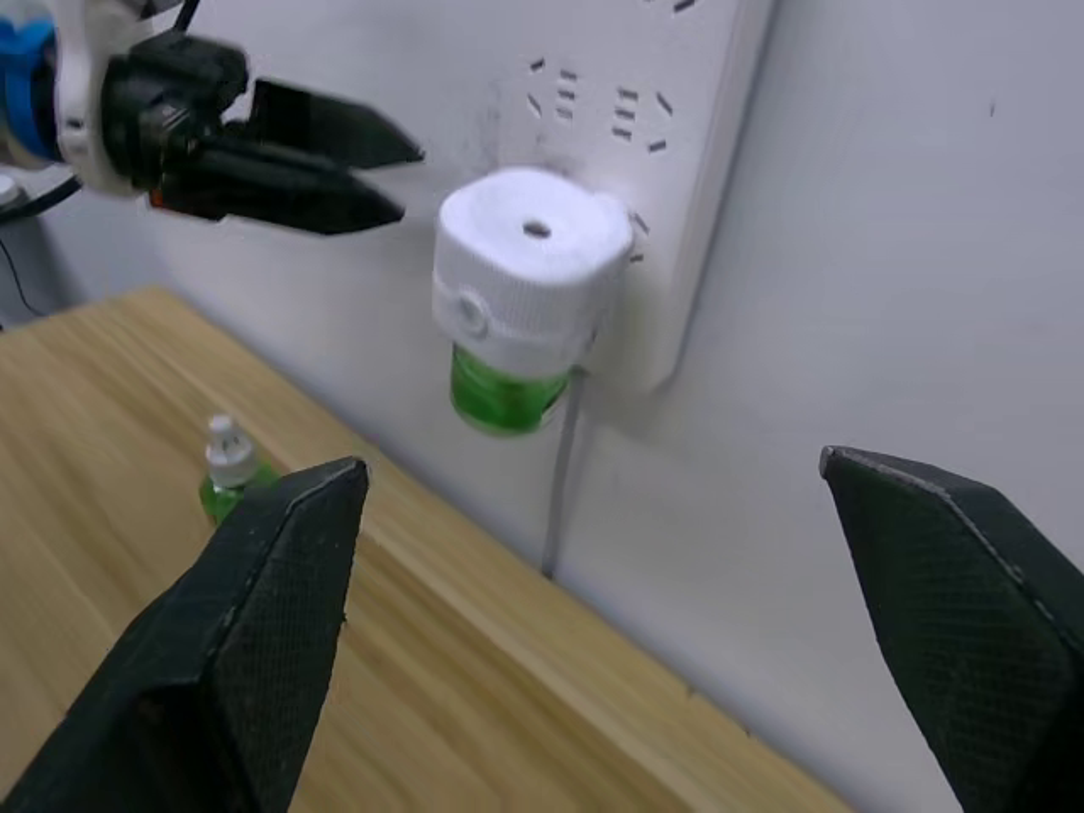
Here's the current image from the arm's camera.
> Give me a length estimate for the white cap at <231, 453>. Report lengths in cm. Digits only.
4.1
> What is the depth value of the white cap at <231, 453> in cm? Digits only.
39.3
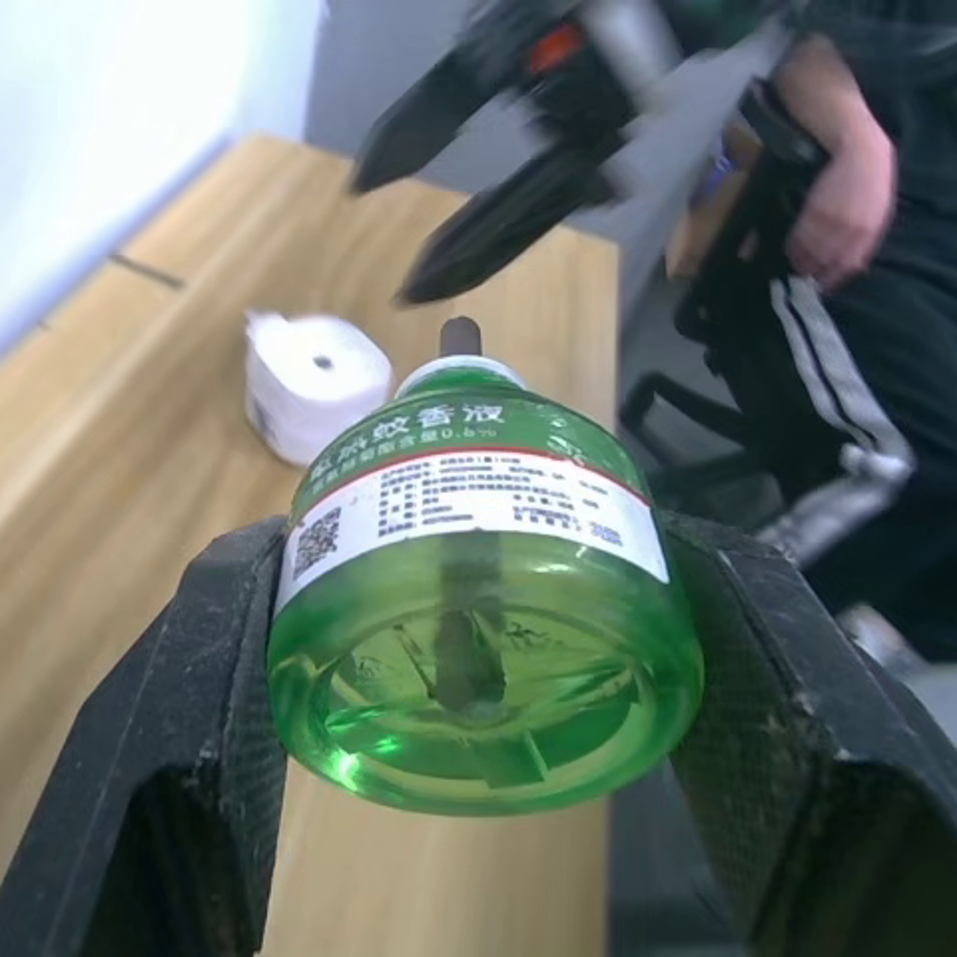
> What is the depth value of the green bottle in cm? Digits only.
7.2
